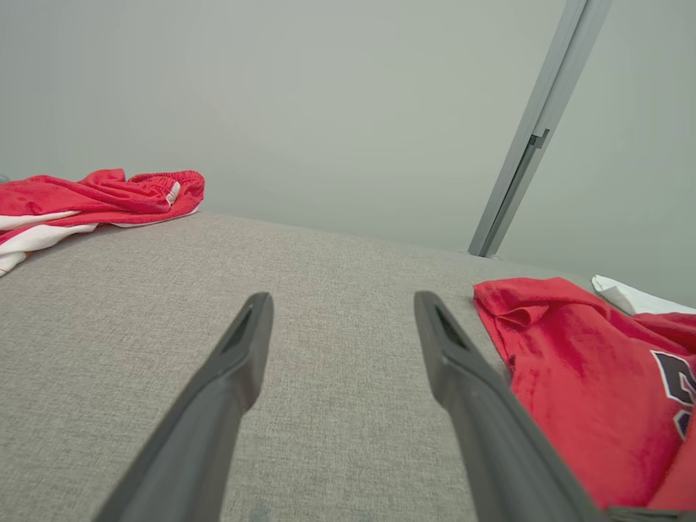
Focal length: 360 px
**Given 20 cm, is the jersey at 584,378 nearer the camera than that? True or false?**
False.

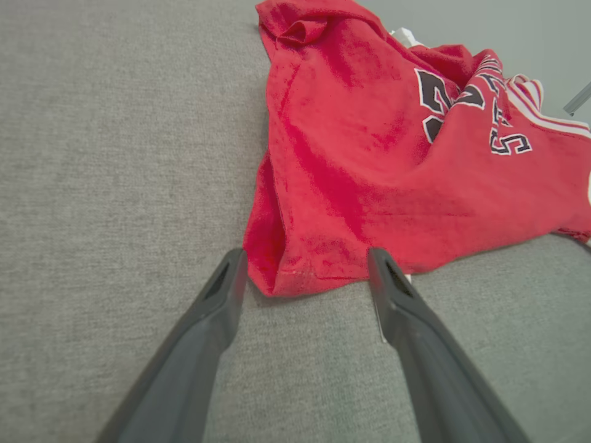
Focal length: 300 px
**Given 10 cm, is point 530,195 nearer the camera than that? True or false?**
False.

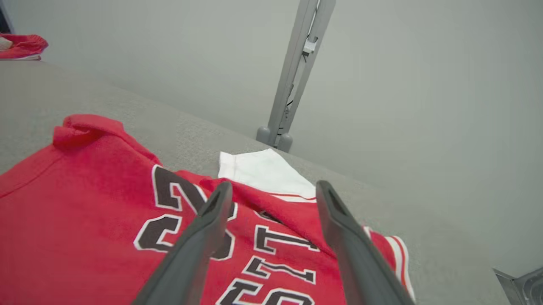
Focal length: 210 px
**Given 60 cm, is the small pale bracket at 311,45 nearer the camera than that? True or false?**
True.

